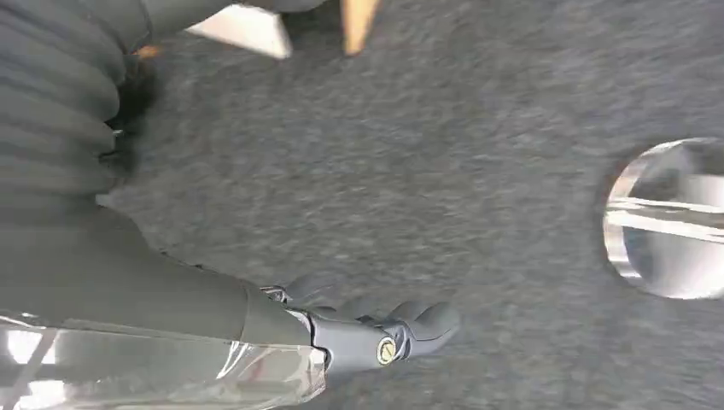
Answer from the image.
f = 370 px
- Camera distance of pixel (x=585, y=169)?
[1] 124.0 cm [2] 40.9 cm [3] 71.2 cm [4] 23.5 cm
- 3
- Distance of pixel (x=259, y=73) relative to pixel (x=404, y=79)?
[1] 26.6 cm [2] 50.1 cm
- 1
- Kindly provide the distance between pixel (x=156, y=173) and pixel (x=419, y=205).
[1] 49.1 cm [2] 8.9 cm [3] 27.8 cm [4] 15.7 cm
- 1
- Tell me the distance from the camera to pixel (x=404, y=79).
[1] 300.7 cm [2] 32.9 cm [3] 143.8 cm [4] 68.7 cm
- 4
